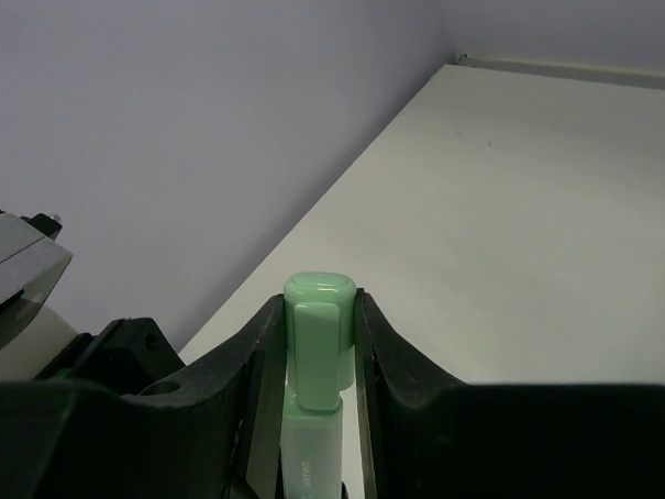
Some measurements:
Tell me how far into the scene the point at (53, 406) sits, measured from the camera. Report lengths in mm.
34 millimetres
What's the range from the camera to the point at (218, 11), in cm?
50.1 centimetres
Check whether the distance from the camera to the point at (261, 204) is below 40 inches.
yes
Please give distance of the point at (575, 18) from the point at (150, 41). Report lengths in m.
0.523 metres
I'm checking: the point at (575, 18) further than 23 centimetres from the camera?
yes
